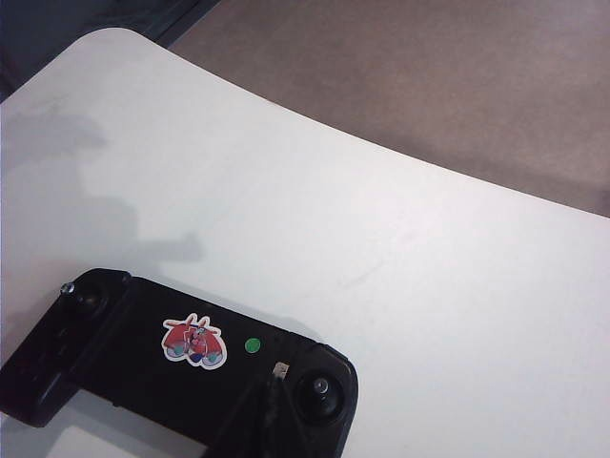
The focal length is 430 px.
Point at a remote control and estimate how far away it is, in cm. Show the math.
Position in the image: (144, 366)
Opposite edges: (25, 339), (357, 400)
Span in the image = sqrt((357 - 25)**2 + (400 - 339)**2) = 338 px
Physical span ~ 22.1 cm
Depth = focal length * physical span / span in the image = 430 * 22.1 / 338 = 28.1 cm
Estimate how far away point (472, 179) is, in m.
0.36
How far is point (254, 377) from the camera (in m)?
0.27
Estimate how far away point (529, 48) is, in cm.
129.9
